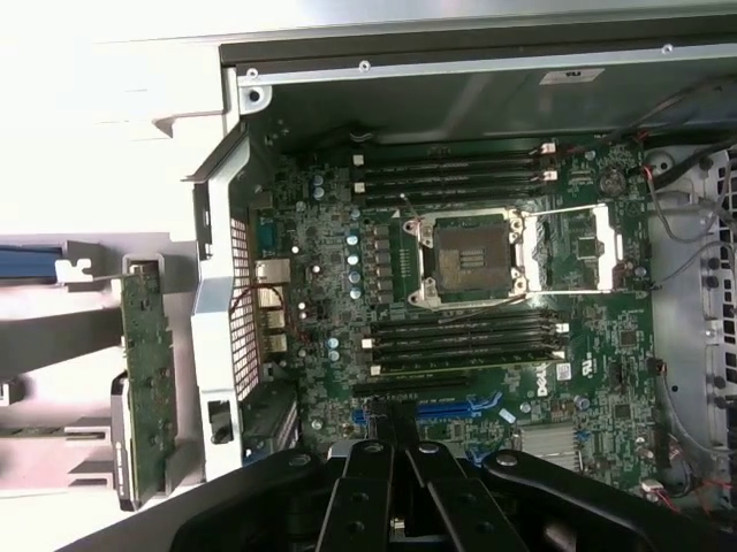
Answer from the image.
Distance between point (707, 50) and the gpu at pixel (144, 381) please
about 36.3 cm
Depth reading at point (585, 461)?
about 35.7 cm
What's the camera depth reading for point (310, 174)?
about 34.8 cm
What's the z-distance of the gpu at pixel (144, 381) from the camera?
about 30.2 cm
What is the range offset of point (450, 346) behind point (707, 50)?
about 14.6 cm
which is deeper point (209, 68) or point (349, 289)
point (349, 289)
